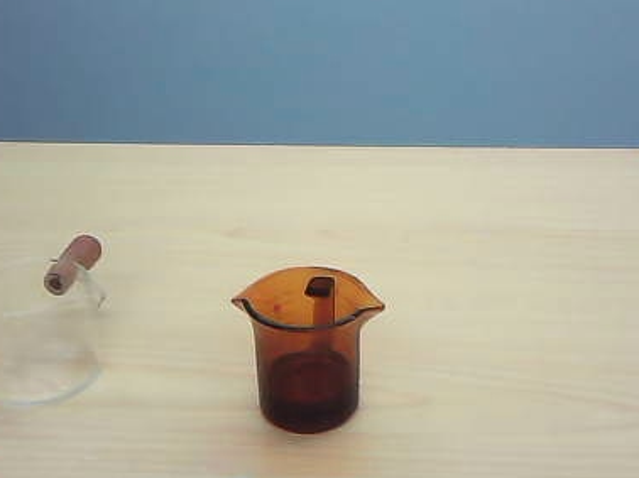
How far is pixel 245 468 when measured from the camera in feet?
1.151

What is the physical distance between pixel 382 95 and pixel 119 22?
25.08 inches

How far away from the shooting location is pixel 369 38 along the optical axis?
1.766 metres

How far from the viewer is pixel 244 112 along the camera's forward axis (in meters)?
1.857

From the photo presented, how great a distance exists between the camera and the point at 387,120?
1.863 metres

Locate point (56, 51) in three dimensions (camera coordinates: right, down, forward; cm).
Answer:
(-62.0, -44.4, 182.3)

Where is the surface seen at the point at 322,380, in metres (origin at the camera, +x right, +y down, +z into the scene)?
(0.001, 0.066, 0.357)

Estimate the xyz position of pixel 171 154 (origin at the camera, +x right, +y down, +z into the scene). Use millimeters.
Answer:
(-140, -80, 729)

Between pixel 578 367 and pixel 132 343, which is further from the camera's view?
pixel 132 343

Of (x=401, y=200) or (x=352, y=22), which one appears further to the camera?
(x=352, y=22)

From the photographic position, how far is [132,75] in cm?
183.4

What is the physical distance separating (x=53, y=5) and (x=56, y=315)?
1536 mm

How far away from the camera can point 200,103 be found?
72.95 inches

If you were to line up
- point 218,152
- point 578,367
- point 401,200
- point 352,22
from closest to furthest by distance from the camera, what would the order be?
point 578,367 → point 401,200 → point 218,152 → point 352,22

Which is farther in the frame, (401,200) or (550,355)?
(401,200)

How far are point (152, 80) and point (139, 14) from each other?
0.155 m

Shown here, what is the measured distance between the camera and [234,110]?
6.091ft

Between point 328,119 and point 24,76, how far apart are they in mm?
737

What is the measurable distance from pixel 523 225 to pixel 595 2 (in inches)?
53.23

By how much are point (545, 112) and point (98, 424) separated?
166.7cm

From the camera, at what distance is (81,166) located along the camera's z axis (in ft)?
2.318

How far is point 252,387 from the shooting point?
40.5cm

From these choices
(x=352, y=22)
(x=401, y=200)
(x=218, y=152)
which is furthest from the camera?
(x=352, y=22)
